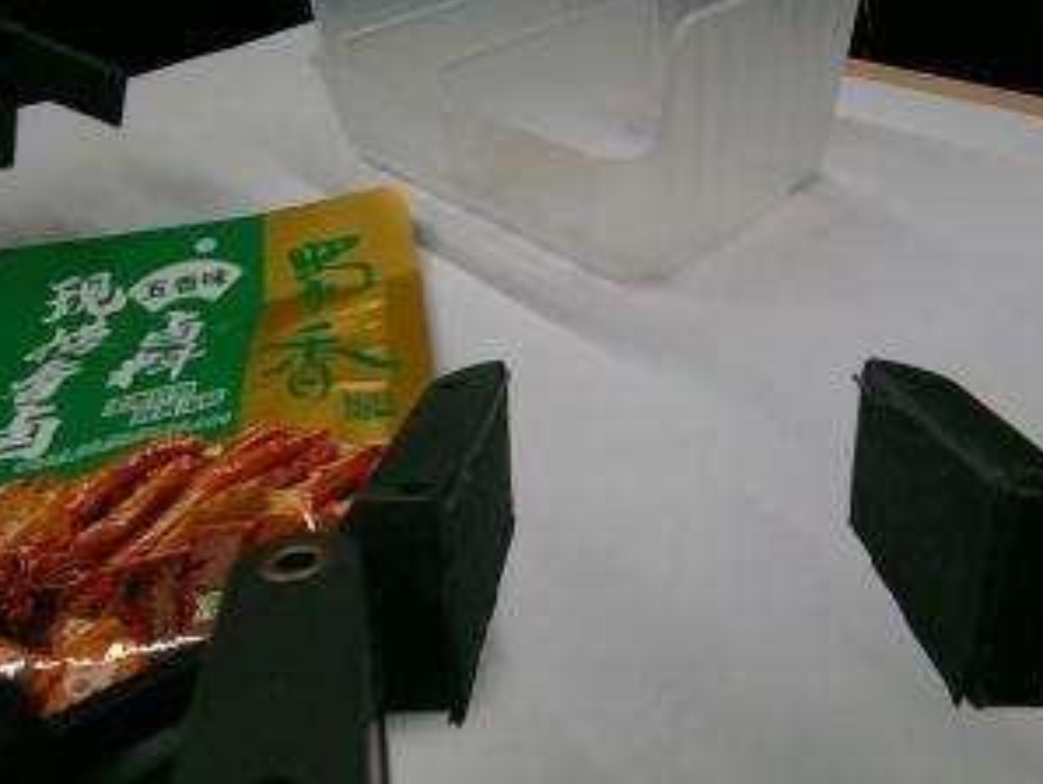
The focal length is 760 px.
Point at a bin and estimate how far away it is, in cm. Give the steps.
Position in the image: (614, 92)
Edge pixels: (337, 113), (834, 113)
Size in pixels = 834 - 337 = 497 px
Real size ≈ 23.1 cm
Depth = focal length × real size / size in pixels = 760 × 23.1 / 497 = 35.3 cm
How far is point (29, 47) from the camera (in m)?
0.299
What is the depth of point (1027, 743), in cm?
15.2
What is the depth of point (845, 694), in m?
0.162
